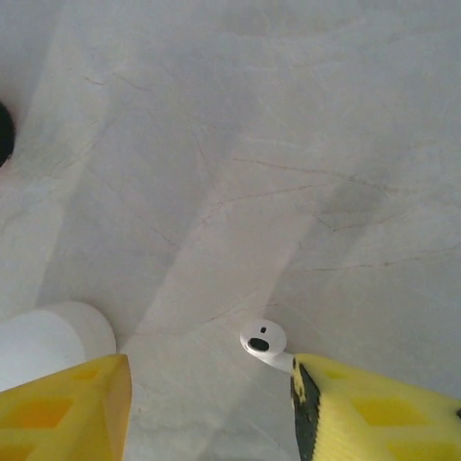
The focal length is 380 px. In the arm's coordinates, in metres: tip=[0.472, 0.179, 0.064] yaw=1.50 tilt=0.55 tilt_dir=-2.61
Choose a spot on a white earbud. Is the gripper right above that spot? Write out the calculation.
White earbud: pixel (263, 338)
Going straight down, the gripper lands at: (249, 328)
Gap right in the picture ~ 0.005 m
Gap up in the picture ~ -0.004 m
Picture right, in the arm's axes = (cos(yaw), sin(yaw)) = (cos(1.50), sin(1.50)) = (0.071, 0.997)
Picture up, in the arm's axes = (-sin(yaw), cos(yaw)) = (-0.997, 0.071)
Move = gap right * picture right + gap up * picture up = 0.005 * (0.071, 0.997) + (-0.004) * (-0.997, 0.071) = (0.004, 0.005) m
New position = tip + move = (0.472, 0.179) + (0.004, 0.005) = (0.476, 0.184) m
Distance to move = sqrt(0.004**2 + 0.005**2) = 0.006 m
Lined up (within 0.02 m)? 0.006 < 0.02, so yes
